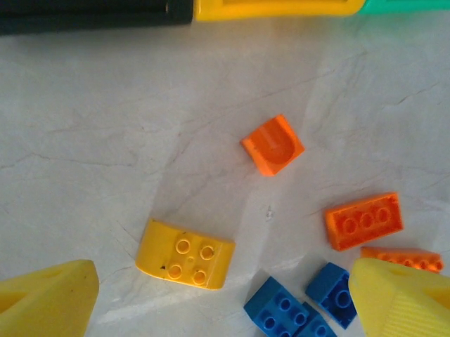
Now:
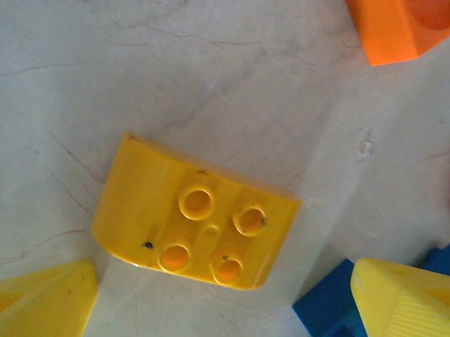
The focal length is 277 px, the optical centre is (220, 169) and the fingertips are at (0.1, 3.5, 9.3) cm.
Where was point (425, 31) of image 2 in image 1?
[273, 164]
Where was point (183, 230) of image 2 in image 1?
[178, 259]
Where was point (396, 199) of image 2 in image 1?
[293, 239]
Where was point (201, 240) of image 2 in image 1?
[186, 264]
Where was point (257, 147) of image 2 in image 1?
[212, 219]
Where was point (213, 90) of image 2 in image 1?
[188, 195]
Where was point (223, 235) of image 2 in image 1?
[196, 261]
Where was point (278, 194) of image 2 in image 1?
[222, 240]
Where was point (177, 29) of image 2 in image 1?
[171, 171]
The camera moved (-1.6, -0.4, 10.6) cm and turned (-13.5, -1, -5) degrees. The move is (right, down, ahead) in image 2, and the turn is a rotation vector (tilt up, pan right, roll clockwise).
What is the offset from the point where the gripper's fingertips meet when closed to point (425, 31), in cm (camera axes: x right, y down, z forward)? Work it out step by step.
Same point in image 1: (273, 164)
Lens distortion: small
Corrected for the turn = (273, 164) rotated by (13.5, 1, 5) degrees = (283, 102)
Disparity in x = 283 - 425 = -142 px
Pixels from centre = 283 - 220 = 63 px
Depth = (focal length × move right - pixels from centre × move ahead) / disparity = (277 × (-1.6) - 63 × 10.6) / (-142) = (-443.2 - 667.8) / (-142) = -1111 / (-142) = 7.8 cm
Right of the camera = (x - centre x) × depth / focal length = (425 - 220) × 7.8 / 277 = 5.8 cm
Down from the camera = (y - centre y) × depth / focal length = (31 - 169) × 7.8 / 277 = -3.9 cm
From the fingertips = (right, down, depth) - fingertips = (5.8, -3.9, 7.8) - (0.1, 3.5, 9.3) = (5.7, -7.4, -1.5) cm
Is that point where the fingertips would close? no
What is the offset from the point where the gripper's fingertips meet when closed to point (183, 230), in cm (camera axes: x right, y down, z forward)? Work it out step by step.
Same point in image 1: (178, 259)
Lens distortion: small
Corrected for the turn = (178, 259) rotated by (13.5, 1, 5) degrees = (180, 187)
Disparity in y = 187 - 230 = -43 px
Pixels from centre = 187 - 169 = 18 px
Depth = (focal length × move down - pixels from centre × move ahead) / disparity = (277 × (-0.4) - 18 × 10.6) / (-43) = (-110.8 - 190.8) / (-43) = -301.6 / (-43) = 7.0 cm
Right of the camera = (x - centre x) × depth / focal length = (183 - 220) × 7.0 / 277 = -0.9 cm
Down from the camera = (y - centre y) × depth / focal length = (230 - 169) × 7.0 / 277 = 1.5 cm
From the fingertips = (right, down, depth) - fingertips = (-0.9, 1.5, 7.0) - (0.1, 3.5, 9.3) = (-1.0, -2.0, -2.3) cm
Is that point where the fingertips would close? no
